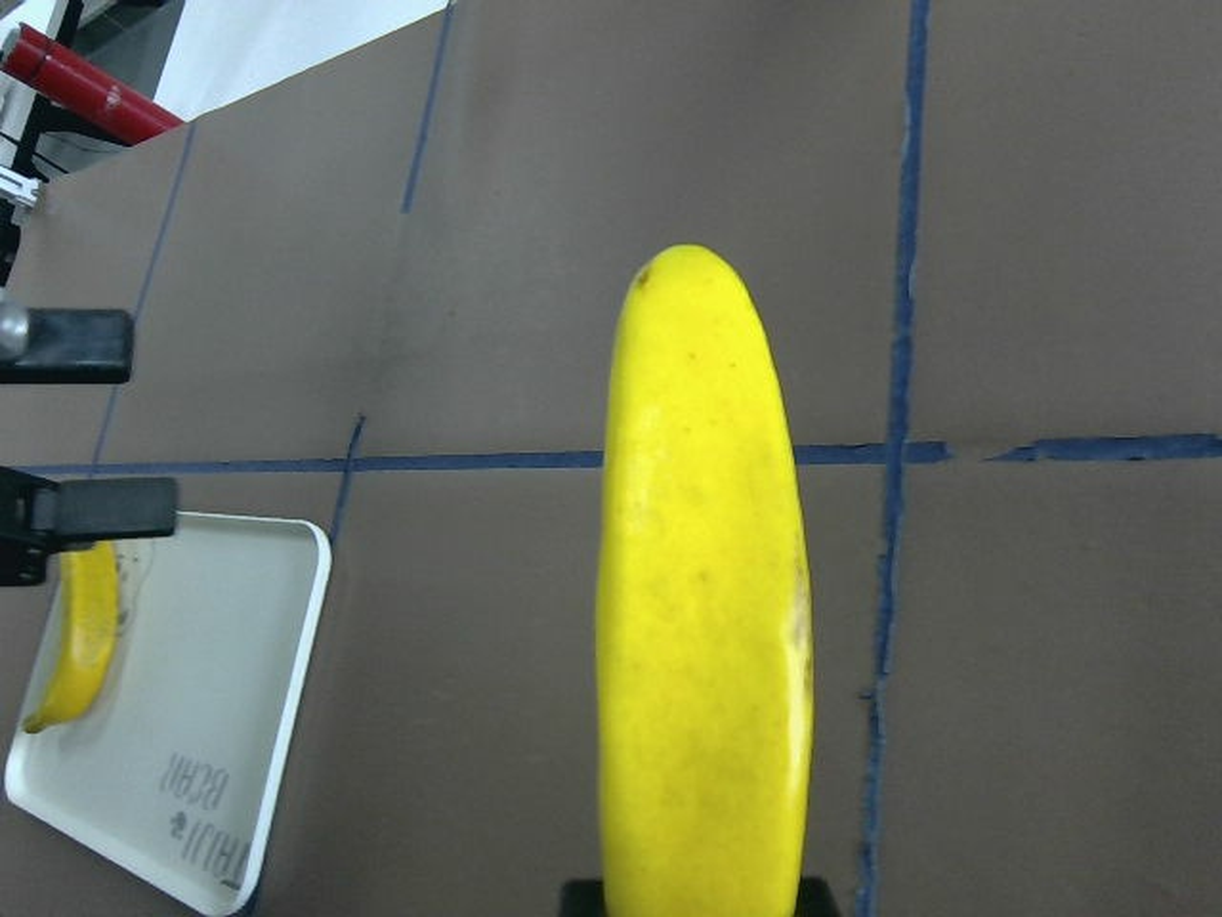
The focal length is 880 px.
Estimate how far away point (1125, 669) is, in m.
0.340
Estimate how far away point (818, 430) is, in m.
0.441
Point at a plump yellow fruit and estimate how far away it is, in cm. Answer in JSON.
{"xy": [707, 677], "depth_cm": 11.4}
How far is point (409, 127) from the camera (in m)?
0.728
